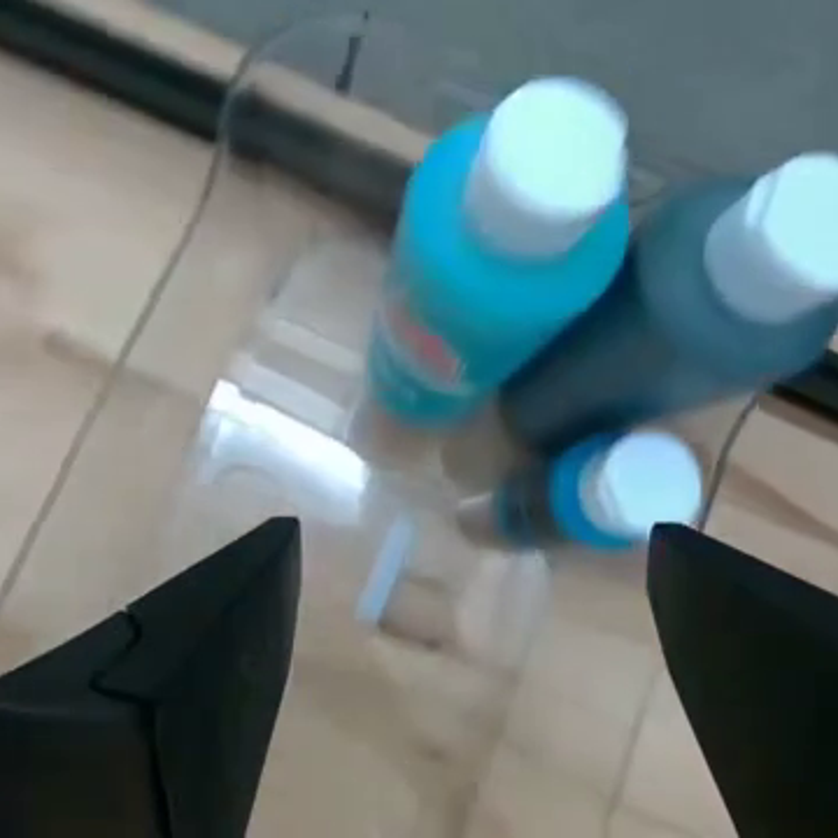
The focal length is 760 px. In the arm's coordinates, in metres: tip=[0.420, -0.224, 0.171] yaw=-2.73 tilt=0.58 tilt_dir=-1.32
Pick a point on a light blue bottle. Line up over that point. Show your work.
Light blue bottle: at (480, 266)
Going straight down, the gripper lands at: (384, 570)
Error right in the picture ≈ 0.009 m
Error up in the picture ≈ 0.060 m
Picture right, in the arm's axes = (cos(yaw), sin(yaw)) = (cos(-2.73), sin(-2.73)) = (-0.916, -0.400)
Picture up, in the arm's axes = (-sin(yaw), cos(yaw)) = (0.400, -0.916)
Move = error right * picture right + error up * picture up = 0.009 * (-0.916, -0.400) + 0.060 * (0.400, -0.916) = (0.016, -0.059) m
Goal = tip + move = (0.420, -0.224) + (0.016, -0.059) = (0.436, -0.283) m
Distance to move = sqrt(0.016^2 + (-0.059)^2) = 0.061 m
Already lined up (within 0.02 m)? 0.061 >= 0.02, so no
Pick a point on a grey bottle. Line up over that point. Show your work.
Grey bottle: at (736, 303)
Going straight down, the gripper lands at: (384, 570)
Error right in the picture ≈ 0.062 m
Error up in the picture ≈ 0.053 m
Picture right, in the arm's axes = (cos(yaw), sin(yaw)) = (cos(-2.73), sin(-2.73)) = (-0.916, -0.400)
Picture up, in the arm's axes = (-sin(yaw), cos(yaw)) = (0.400, -0.916)
Move = error right * picture right + error up * picture up = 0.062 * (-0.916, -0.400) + 0.053 * (0.400, -0.916) = (-0.036, -0.073) m
Goal = tip + move = (0.420, -0.224) + (-0.036, -0.073) = (0.384, -0.297) m
Distance to move = sqrt((-0.036)^2 + (-0.073)^2) = 0.081 m
Already lined up (within 0.02 m)? 0.081 >= 0.02, so no
